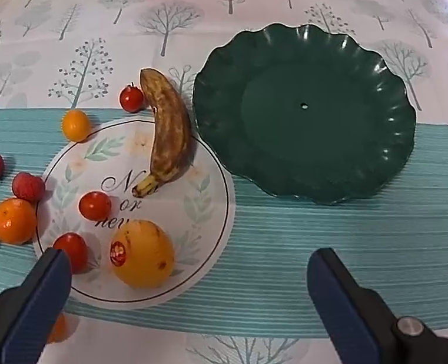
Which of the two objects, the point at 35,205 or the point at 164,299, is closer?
the point at 164,299

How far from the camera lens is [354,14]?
46.9 cm

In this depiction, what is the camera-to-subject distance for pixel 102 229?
0.322 metres

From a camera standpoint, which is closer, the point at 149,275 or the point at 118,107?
the point at 149,275

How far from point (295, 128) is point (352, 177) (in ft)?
0.263

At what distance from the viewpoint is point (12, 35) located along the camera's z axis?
47.4 centimetres

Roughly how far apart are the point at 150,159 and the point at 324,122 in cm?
18.6

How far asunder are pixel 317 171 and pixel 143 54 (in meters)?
0.265

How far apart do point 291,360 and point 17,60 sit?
0.512 metres

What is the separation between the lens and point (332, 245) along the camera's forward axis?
0.312 m

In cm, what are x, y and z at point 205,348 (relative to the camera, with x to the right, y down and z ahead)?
(-1.2, 13.6, 27.2)

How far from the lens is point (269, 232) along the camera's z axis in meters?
0.320

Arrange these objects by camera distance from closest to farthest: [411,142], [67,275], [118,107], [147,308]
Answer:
1. [67,275]
2. [147,308]
3. [411,142]
4. [118,107]

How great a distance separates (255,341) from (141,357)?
3.69 inches

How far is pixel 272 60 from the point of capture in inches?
16.04

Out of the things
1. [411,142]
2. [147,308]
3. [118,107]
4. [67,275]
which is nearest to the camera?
[67,275]

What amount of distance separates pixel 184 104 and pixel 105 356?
0.253m

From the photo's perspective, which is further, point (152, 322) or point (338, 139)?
point (338, 139)

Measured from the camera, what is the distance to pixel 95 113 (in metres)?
0.388

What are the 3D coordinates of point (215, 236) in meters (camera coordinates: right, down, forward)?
(-0.007, 0.048, 0.319)

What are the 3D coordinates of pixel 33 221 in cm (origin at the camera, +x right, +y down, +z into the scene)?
(-18.0, 4.0, 30.6)

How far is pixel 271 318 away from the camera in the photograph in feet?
0.928

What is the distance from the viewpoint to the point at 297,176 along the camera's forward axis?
1.093 ft
